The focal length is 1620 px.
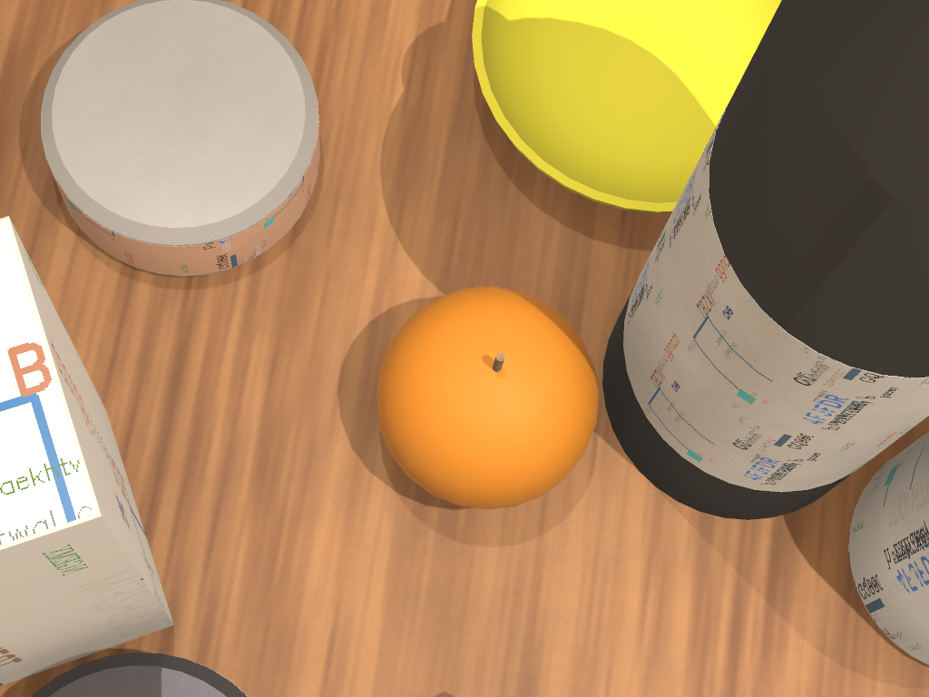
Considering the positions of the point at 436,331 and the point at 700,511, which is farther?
the point at 700,511

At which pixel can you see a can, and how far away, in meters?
(182, 134), 0.495 meters

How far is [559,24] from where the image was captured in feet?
1.81

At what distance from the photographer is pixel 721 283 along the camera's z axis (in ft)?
1.23

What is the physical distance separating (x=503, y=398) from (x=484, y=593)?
0.245 feet

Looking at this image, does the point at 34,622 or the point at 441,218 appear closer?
the point at 34,622

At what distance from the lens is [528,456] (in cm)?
45.6

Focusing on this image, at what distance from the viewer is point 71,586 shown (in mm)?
385

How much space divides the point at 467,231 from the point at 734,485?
0.12 m

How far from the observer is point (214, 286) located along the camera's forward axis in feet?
1.70

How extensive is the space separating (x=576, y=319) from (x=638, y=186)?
0.158 feet

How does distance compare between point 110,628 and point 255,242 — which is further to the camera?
point 255,242

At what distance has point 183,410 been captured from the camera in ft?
1.66

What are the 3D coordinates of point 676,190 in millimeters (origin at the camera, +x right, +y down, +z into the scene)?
(69, -51, 528)

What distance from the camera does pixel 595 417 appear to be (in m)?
0.47

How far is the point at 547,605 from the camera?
49.5 centimetres

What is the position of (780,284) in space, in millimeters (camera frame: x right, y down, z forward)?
(68, -14, 347)

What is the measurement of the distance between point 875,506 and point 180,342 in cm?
21.9
